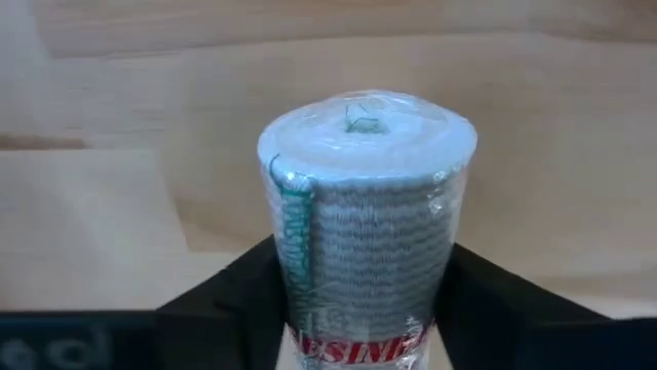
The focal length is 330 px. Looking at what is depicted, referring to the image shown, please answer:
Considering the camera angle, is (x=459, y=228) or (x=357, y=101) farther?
(x=459, y=228)

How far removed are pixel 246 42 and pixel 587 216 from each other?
0.129 metres

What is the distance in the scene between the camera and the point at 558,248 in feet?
0.414

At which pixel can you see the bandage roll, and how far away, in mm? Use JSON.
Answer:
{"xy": [359, 145], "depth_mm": 70}

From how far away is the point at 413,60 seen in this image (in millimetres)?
92

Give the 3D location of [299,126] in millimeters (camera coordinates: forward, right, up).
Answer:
(77, -7, 14)

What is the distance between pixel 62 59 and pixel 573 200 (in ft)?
0.554

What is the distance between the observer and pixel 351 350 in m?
0.081

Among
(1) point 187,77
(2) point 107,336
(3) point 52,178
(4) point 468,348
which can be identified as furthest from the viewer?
(3) point 52,178

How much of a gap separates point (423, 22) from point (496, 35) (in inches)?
0.79

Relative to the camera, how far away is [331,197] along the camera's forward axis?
0.063 meters

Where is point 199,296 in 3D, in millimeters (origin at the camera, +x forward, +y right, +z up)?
(63, -25, -21)

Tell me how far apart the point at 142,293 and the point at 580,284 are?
0.190m

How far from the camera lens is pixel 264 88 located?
3.86 inches

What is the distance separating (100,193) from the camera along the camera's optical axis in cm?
12.0

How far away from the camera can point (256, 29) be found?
8.9cm

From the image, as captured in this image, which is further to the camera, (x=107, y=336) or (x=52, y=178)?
(x=52, y=178)

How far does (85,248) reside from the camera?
0.445 feet
